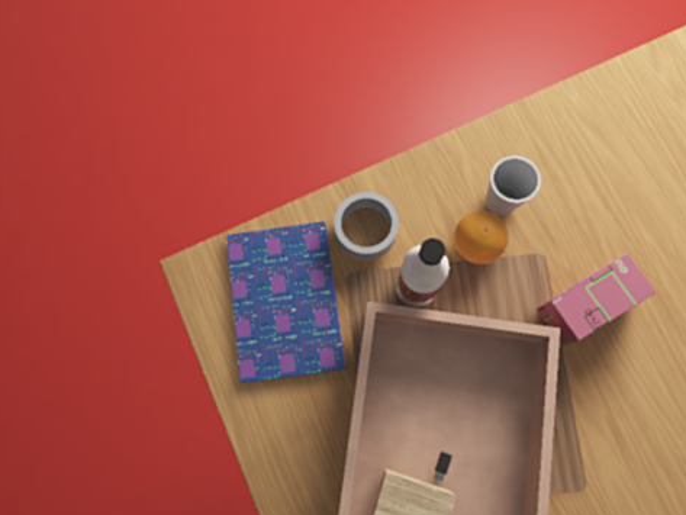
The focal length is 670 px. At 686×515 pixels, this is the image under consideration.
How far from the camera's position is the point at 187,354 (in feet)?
6.363

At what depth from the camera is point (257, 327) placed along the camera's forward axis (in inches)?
38.98

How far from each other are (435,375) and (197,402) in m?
1.110

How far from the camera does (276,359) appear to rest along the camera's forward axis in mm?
979

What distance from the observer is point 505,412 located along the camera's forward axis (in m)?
0.962

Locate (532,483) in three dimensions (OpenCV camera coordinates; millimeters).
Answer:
(250, 299, 903)

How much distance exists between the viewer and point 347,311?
1.005m

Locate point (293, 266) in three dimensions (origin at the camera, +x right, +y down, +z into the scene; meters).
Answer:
(-0.075, 0.013, 1.010)

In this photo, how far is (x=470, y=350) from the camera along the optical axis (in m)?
0.983

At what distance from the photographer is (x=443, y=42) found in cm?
215.1

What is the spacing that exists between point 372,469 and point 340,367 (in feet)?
0.483

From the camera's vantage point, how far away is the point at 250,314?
39.16 inches

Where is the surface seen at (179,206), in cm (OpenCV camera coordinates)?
(-50.9, -15.7, 204.5)

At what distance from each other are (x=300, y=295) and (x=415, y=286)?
0.676 feet

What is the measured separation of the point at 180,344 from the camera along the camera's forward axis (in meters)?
1.947

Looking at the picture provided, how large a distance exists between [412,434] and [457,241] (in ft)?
0.927
